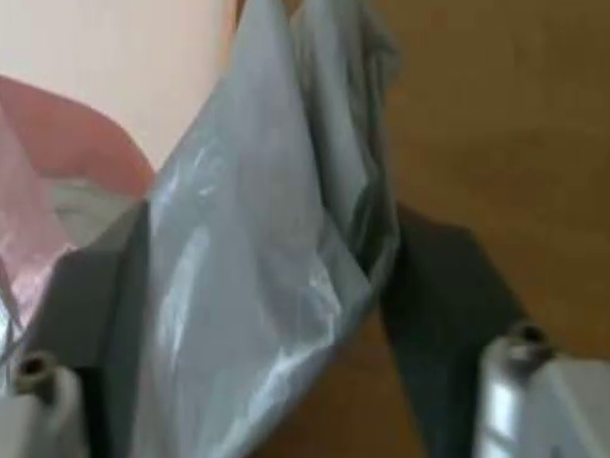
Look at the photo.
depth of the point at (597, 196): 21.1 cm
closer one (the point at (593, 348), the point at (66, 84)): The point at (593, 348)
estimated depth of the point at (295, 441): 15.1 cm
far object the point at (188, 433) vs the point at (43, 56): The point at (43, 56)
